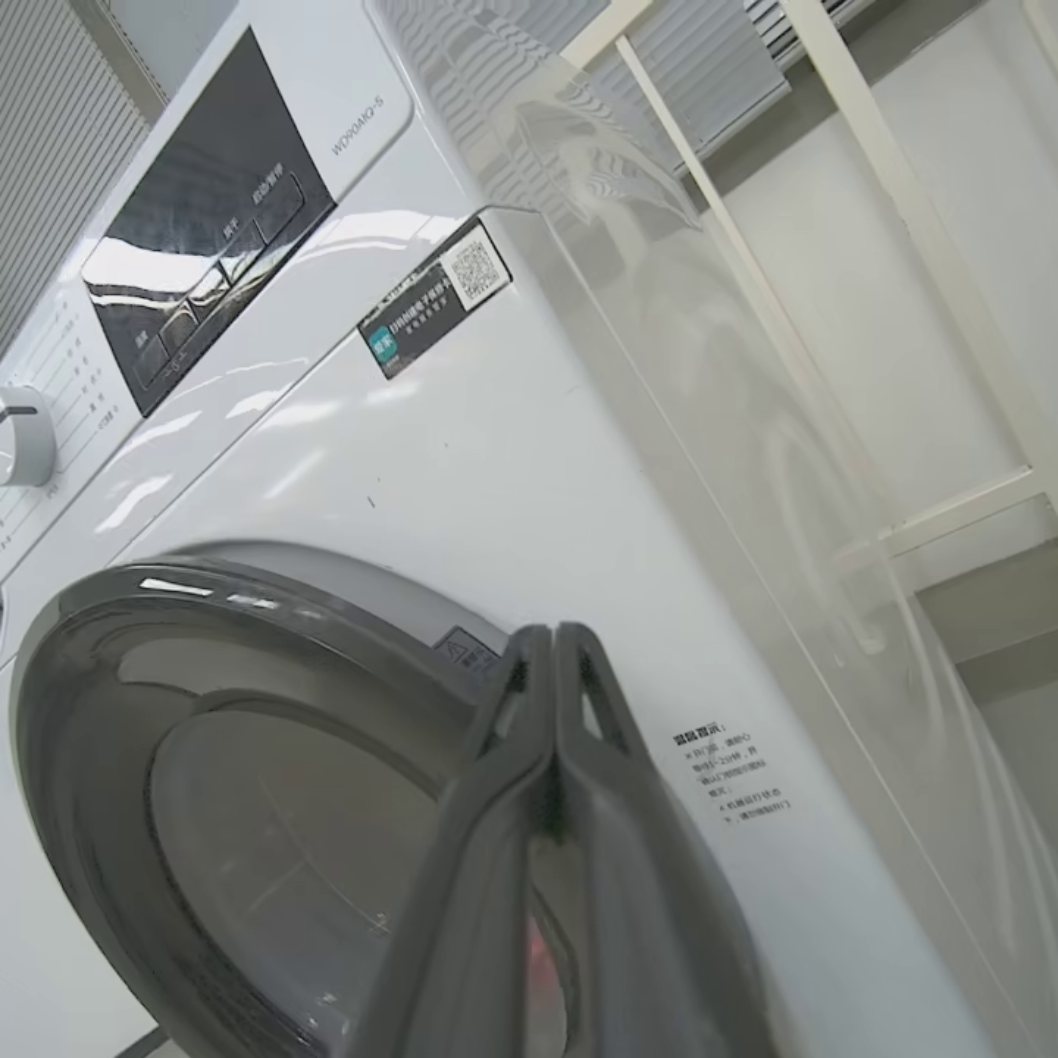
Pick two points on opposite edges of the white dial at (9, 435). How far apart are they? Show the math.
True size ≈ 5.9 cm
Edge pixels: (7, 384), (11, 487)
Apparent size = √((11 - 7)² + (487 - 384)²) = 103 px
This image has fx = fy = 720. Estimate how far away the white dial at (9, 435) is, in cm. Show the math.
Distance = focal length · true size / apparent size = 720 · 5.9 / 103 = 41.2 cm
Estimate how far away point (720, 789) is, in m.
0.277
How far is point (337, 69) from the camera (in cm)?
25.1
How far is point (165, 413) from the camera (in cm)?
34.6
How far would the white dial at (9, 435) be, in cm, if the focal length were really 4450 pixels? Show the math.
Distance = focal length · true size / apparent size = 4450 · 5.9 / 103 = 254.9 cm
